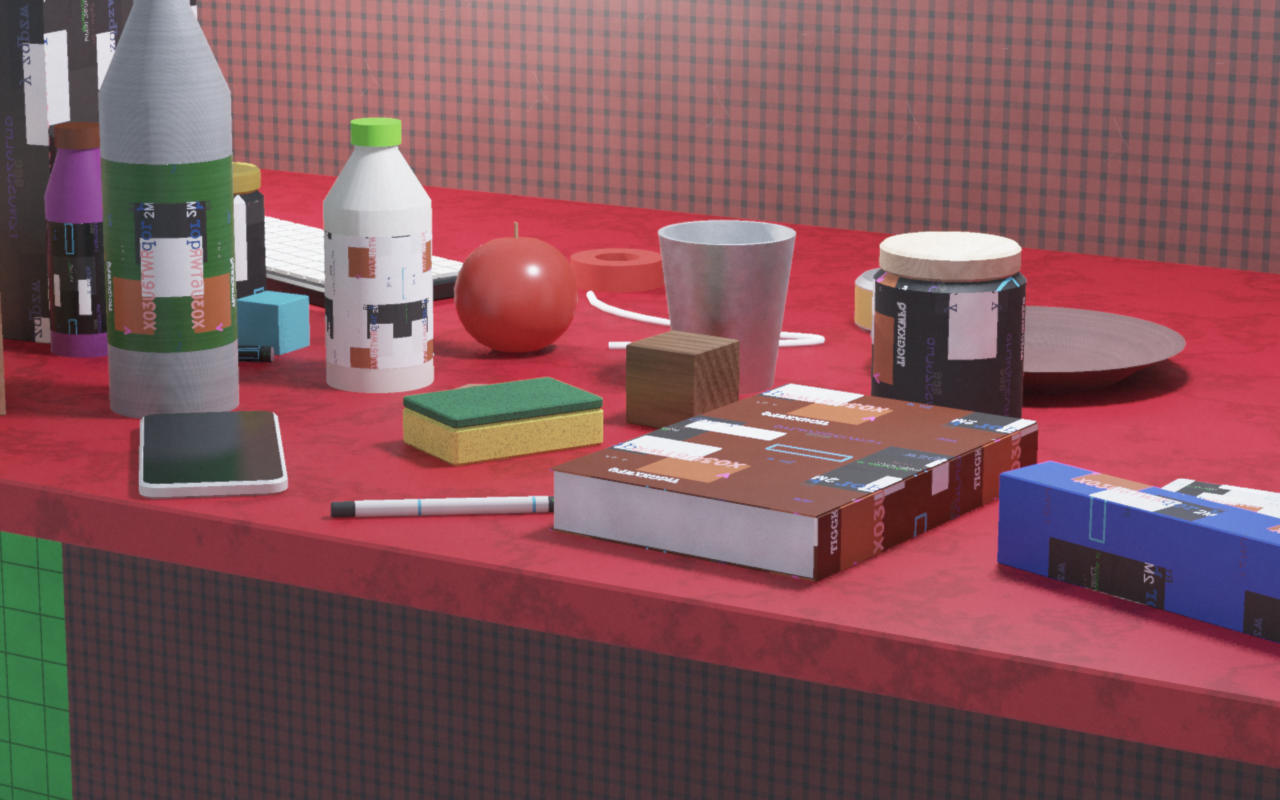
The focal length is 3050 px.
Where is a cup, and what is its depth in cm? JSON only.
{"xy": [730, 287], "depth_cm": 181.5}
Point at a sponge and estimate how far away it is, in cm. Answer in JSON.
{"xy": [502, 421], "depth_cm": 168.0}
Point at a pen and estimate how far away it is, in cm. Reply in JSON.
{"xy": [442, 506], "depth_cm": 157.1}
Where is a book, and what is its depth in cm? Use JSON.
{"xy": [792, 479], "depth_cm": 152.0}
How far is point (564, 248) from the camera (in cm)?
230.5
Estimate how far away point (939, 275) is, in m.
1.711
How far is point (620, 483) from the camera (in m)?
1.519
